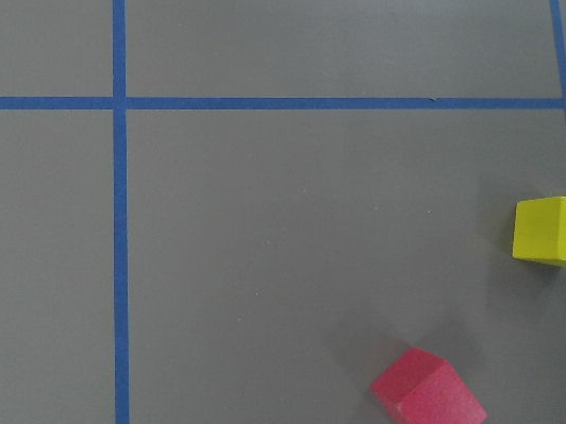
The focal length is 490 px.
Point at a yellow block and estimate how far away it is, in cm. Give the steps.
Location: (546, 230)
Edges: (545, 198), (545, 263)
Apparent span = 263 - 198 = 65 px
True span ≈ 5.1 cm
Distance from the camera = focal length × true span / apparent span = 490 × 5.1 / 65 = 38.4 cm
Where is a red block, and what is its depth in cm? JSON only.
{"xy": [420, 391], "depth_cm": 34.0}
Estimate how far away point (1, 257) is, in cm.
35.8
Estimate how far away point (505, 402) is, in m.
0.400
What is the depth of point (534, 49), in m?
0.447
